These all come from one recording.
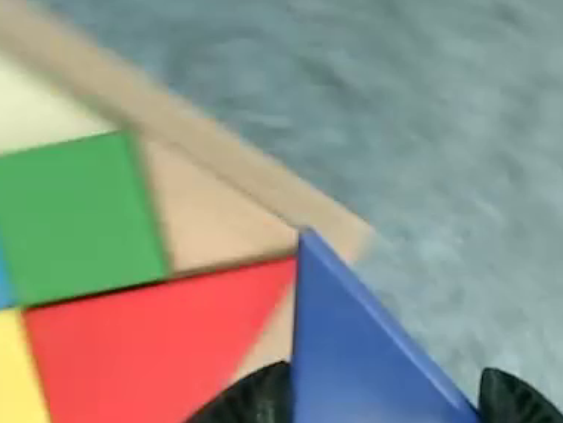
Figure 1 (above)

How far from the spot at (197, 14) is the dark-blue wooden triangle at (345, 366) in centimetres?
About 9.7 cm.
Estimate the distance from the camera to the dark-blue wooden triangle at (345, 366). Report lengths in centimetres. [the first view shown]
About 11.5 cm.
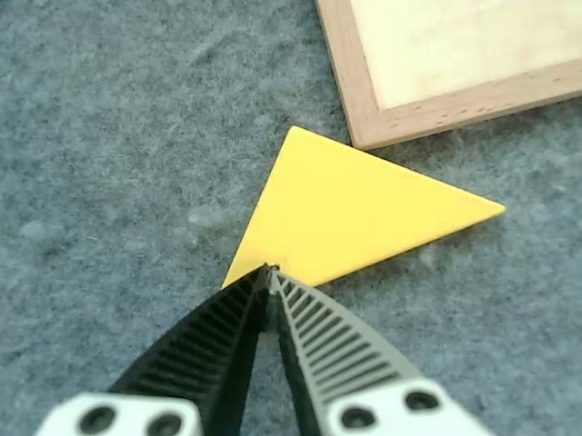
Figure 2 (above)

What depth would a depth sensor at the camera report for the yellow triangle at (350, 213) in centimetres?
About 12.0 cm.
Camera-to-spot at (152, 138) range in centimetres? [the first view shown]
About 16.4 cm.
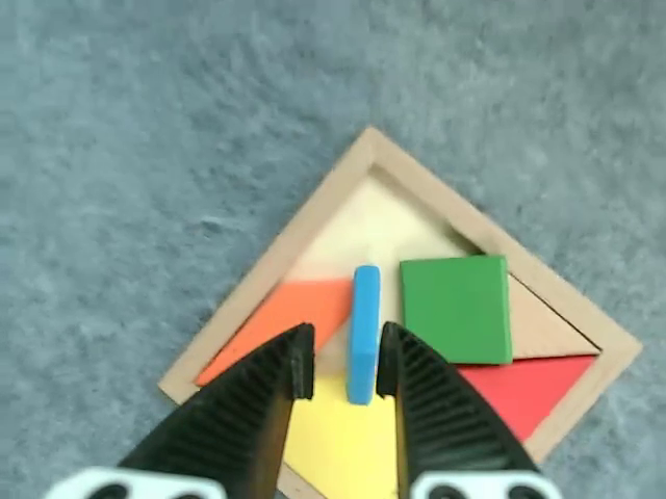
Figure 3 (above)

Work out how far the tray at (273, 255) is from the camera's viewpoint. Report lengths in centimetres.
About 16.6 cm.
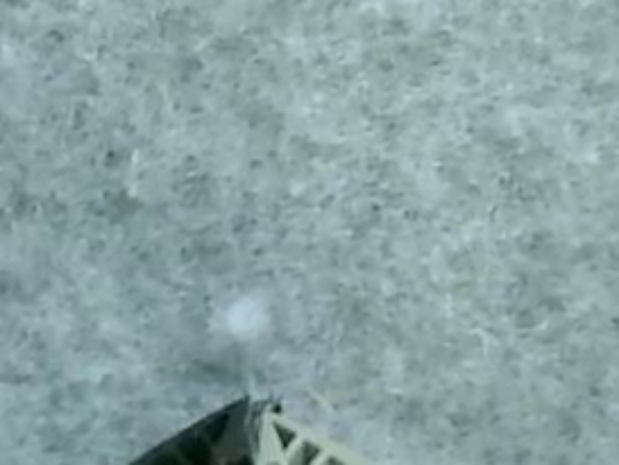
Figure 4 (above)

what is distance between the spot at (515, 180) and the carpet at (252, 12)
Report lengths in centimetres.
About 4.2 cm.
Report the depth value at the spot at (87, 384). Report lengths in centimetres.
About 13.2 cm.
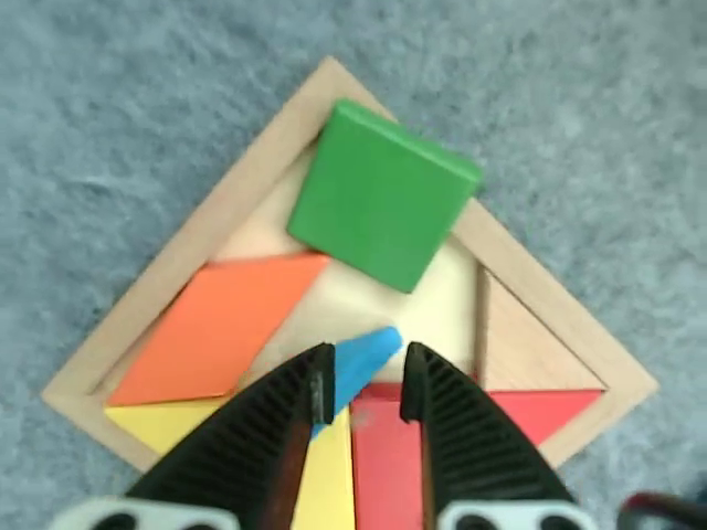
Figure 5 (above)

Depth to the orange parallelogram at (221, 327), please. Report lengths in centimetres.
About 13.1 cm.
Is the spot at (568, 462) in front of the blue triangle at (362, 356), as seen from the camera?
Nope.
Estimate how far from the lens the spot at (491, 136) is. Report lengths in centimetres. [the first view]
About 16.9 cm.
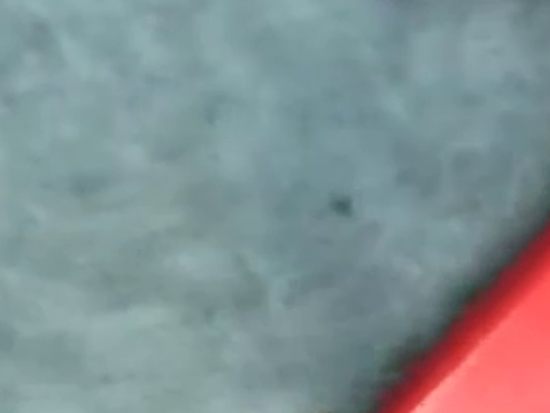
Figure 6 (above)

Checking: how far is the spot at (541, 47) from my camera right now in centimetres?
About 8.1 cm.
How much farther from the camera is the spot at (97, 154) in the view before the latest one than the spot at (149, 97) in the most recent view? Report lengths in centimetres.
2.8 cm.
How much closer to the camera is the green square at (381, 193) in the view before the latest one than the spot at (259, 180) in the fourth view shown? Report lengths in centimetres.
2.2 cm.
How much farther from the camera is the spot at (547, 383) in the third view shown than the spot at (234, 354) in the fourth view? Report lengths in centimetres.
2.6 cm.
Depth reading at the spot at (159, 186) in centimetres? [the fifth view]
About 12.8 cm.
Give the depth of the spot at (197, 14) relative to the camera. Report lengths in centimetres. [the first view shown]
About 16.9 cm.
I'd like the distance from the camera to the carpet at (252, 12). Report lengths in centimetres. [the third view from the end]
About 14.0 cm.
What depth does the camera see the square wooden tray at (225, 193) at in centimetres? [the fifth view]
About 12.2 cm.
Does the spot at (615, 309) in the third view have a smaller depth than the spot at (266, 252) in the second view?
Nope.
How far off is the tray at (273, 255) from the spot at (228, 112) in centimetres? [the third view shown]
About 5.5 cm.
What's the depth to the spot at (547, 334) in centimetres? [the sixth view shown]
About 8.7 cm.
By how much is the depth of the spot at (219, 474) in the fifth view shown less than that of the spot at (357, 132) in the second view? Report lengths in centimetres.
4.0 cm.
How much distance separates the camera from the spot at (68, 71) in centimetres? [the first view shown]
About 16.5 cm.
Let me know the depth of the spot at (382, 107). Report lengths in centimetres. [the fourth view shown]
About 13.8 cm.
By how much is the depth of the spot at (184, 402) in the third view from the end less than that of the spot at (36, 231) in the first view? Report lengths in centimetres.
3.3 cm.
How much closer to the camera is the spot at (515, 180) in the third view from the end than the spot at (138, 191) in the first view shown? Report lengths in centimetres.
2.6 cm.
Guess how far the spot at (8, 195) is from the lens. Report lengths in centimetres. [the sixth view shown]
About 10.9 cm.
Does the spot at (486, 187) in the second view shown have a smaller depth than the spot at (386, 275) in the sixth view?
Nope.
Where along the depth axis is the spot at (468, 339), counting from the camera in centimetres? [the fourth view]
About 13.5 cm.
